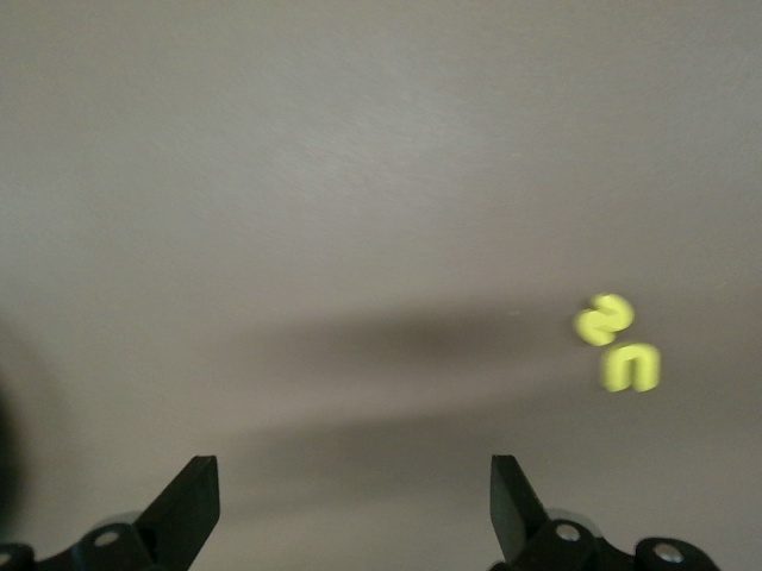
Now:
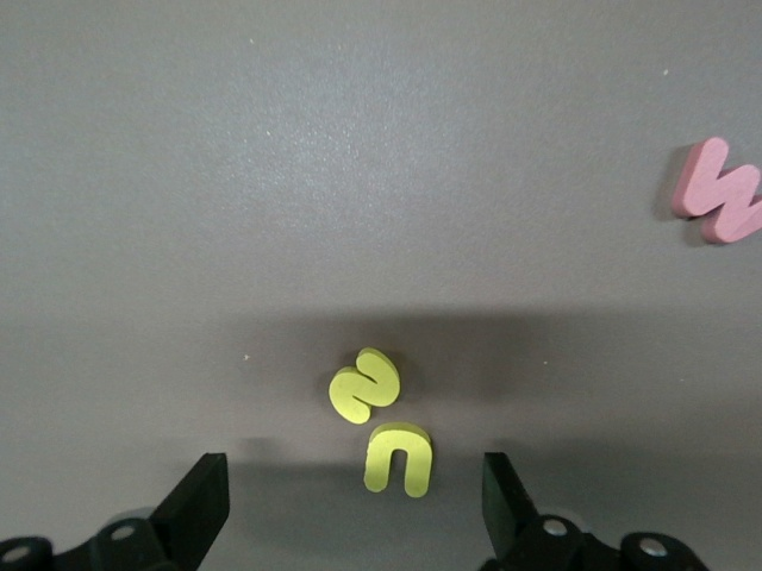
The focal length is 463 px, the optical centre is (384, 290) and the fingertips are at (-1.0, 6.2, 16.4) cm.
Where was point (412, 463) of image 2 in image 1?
[645, 366]
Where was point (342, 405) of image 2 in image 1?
[587, 334]
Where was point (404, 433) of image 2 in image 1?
[637, 347]
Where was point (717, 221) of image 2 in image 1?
out of view
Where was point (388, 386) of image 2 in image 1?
[623, 315]
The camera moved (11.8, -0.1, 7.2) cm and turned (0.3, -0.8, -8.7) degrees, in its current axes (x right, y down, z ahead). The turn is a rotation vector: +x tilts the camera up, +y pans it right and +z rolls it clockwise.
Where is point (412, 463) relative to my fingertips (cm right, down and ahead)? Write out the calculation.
Match in image 1: (645, 366)
Lens distortion: small
Without the rotation = (645, 366) rotated by (-0.3, 0.8, 8.7) degrees = (639, 409)
Disparity in x = 639 - 412 = 227 px
Pixels from centre = 639 - 384 = 255 px
Depth = (focal length × move right - pixels from centre × move ahead) / disparity = (463 × 11.8 - 255 × 7.2) / 227 = (5463.4 - 1836) / 227 = 3627.4 / 227 = 16.0 cm
Right of the camera = (x - centre x) × depth / focal length = (412 - 384) × 16.0 / 463 = 1.0 cm
Down from the camera = (y - centre y) × depth / focal length = (463 - 290) × 16.0 / 463 = 6.0 cm
From the fingertips = (right, down, depth) - fingertips = (1.0, 6.0, 16.0) - (-1.0, 6.2, 16.4) = (2.0, -0.2, -0.4) cm
If I closed now, would that point be between the fingertips? yes
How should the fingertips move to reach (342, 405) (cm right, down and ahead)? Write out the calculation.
Match in image 1: (587, 334)
Lens distortion: small
Without the rotation = (587, 334) rotated by (-0.3, 0.8, 8.7) degrees = (586, 368)
Disparity in x = 586 - 342 = 244 px
Pixels from centre = 586 - 384 = 202 px
Depth = (focal length × move right - pixels from centre × move ahead) / disparity = (463 × 11.8 - 202 × 7.2) / 244 = (5463.4 - 1454.4) / 244 = 4009 / 244 = 16.4 cm
Right of the camera = (x - centre x) × depth / focal length = (342 - 384) × 16.4 / 463 = -1.5 cm
Down from the camera = (y - centre y) × depth / focal length = (405 - 290) × 16.4 / 463 = 4.1 cm
From the fingertips = (right, down, depth) - fingertips = (-1.5, 4.1, 16.4) - (-1.0, 6.2, 16.4) = (-0.5, -2.1, 0.0) cm
If I closed now, would that point be between the fingertips? no
